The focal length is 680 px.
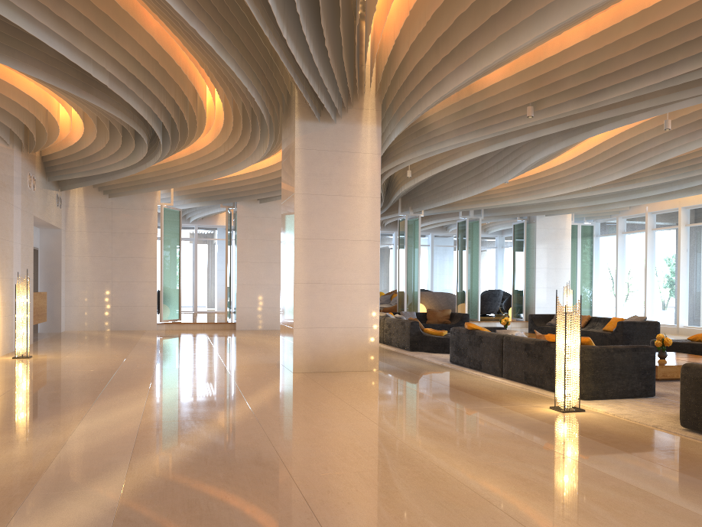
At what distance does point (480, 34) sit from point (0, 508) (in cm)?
575

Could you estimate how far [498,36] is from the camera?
684 cm

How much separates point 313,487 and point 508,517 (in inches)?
46.4

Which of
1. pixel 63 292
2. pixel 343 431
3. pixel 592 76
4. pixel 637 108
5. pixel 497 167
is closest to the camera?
pixel 343 431

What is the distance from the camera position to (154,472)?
4338 mm

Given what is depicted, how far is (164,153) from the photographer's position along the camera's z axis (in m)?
12.8

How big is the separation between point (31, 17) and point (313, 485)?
512cm

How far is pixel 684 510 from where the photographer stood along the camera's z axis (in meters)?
3.56

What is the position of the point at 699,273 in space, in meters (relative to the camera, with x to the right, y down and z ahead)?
(9.34, 0.26, 17.84)

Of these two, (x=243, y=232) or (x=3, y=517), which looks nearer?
(x=3, y=517)

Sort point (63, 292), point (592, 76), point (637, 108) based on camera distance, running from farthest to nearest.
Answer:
point (63, 292) → point (637, 108) → point (592, 76)

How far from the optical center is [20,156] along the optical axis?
42.4 feet

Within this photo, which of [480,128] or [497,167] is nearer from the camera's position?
[480,128]

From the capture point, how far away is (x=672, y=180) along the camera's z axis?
15151 mm

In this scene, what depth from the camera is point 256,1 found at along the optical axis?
5942mm

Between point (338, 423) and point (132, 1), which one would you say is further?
point (132, 1)

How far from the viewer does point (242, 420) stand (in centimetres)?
605

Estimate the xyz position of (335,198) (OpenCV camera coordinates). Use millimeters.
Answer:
(-219, -916, 9673)

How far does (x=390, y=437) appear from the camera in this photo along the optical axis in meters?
5.37

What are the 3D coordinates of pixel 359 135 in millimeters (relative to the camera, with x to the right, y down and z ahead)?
(129, -1830, 9791)

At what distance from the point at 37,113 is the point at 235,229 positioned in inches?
337

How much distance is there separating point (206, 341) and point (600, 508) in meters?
12.1

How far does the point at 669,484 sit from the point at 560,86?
5.72m
